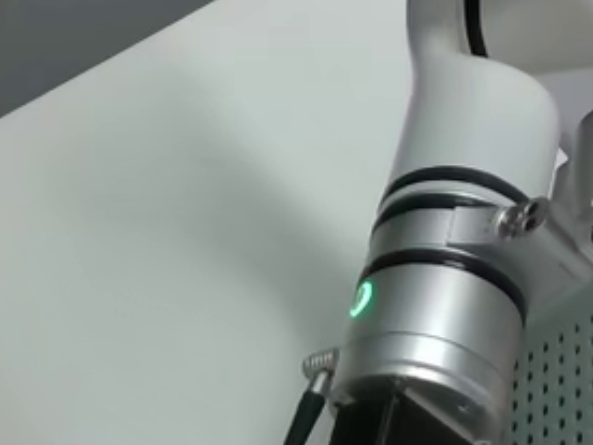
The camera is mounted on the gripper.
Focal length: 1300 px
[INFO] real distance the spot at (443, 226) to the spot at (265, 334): 18.9 cm
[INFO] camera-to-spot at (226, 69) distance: 67.8 cm
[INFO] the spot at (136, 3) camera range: 93.3 cm
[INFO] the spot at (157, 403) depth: 57.0 cm
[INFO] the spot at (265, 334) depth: 61.5 cm
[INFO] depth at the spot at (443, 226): 44.4 cm
